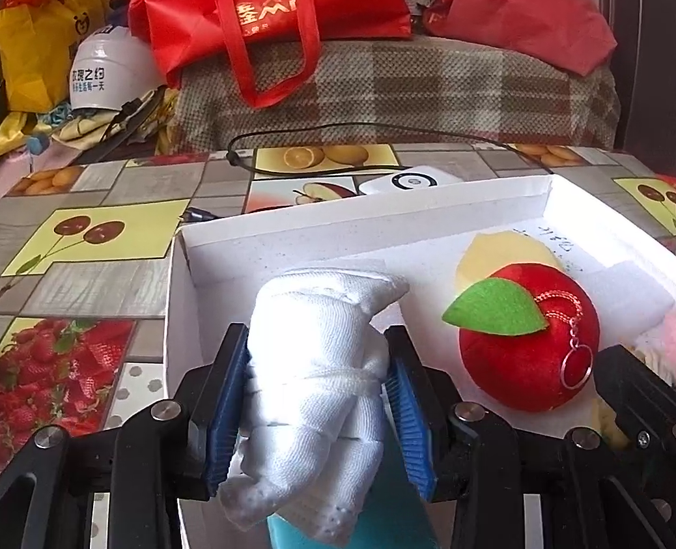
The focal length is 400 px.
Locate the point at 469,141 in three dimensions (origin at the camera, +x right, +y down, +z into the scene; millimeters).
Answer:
(171, -167, 477)

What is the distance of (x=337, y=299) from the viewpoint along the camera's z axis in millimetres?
101

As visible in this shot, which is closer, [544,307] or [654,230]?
[544,307]

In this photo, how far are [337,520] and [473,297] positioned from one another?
9.7cm

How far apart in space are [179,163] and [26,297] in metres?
0.249

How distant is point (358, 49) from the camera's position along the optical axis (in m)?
0.496

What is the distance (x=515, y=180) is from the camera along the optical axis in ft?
0.947

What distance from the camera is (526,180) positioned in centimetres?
29.2

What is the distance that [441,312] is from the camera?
8.85 inches

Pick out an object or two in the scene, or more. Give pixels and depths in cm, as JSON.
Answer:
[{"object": "rolled white towel", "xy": [322, 337], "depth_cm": 9.5}, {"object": "shallow white box", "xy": [367, 219], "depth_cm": 25.8}]

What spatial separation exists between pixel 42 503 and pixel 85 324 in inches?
7.89

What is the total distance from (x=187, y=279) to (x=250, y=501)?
0.555ft

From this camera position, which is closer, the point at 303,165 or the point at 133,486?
the point at 133,486

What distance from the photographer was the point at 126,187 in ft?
1.246

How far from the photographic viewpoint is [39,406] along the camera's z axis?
162mm

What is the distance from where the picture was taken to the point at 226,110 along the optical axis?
0.542m

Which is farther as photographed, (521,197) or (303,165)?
(303,165)

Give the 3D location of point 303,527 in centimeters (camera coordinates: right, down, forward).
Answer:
(-0.7, 6.2, 8.4)
